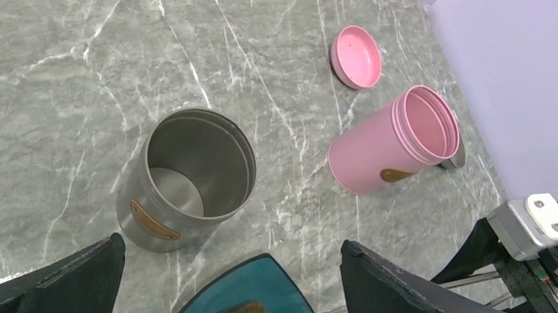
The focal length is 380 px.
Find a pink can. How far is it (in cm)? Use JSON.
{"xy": [410, 136], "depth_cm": 47.5}
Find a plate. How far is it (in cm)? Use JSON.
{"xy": [259, 279], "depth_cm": 47.2}
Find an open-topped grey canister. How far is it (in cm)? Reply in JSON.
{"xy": [192, 179], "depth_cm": 46.6}
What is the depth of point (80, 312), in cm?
11.2
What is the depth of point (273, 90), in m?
0.599
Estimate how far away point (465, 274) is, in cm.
38.3
